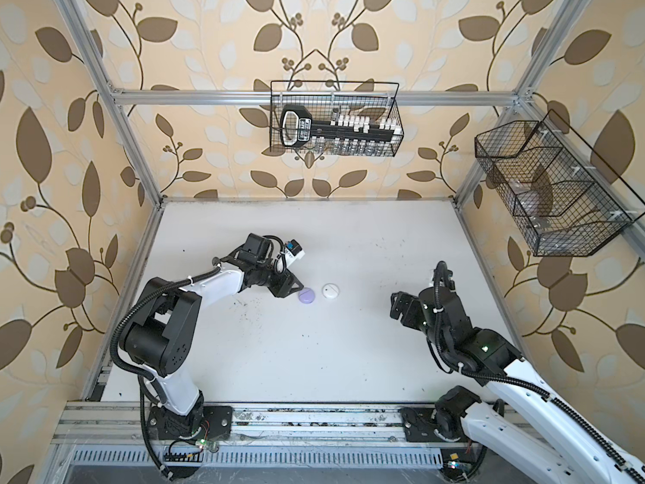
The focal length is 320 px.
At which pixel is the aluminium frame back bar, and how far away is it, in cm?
(117, 97), 93.2 cm
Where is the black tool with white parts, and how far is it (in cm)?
(298, 126), 84.7 cm
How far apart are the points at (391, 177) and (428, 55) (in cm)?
42.1
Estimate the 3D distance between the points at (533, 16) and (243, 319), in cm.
109.0
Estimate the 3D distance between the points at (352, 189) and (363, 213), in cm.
10.1
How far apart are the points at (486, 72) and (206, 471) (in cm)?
123.6
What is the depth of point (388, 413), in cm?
77.6
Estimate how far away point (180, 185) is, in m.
1.209
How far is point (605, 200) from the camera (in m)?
0.652
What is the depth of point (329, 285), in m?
0.975
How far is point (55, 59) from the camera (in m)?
0.749
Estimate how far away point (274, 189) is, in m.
1.225
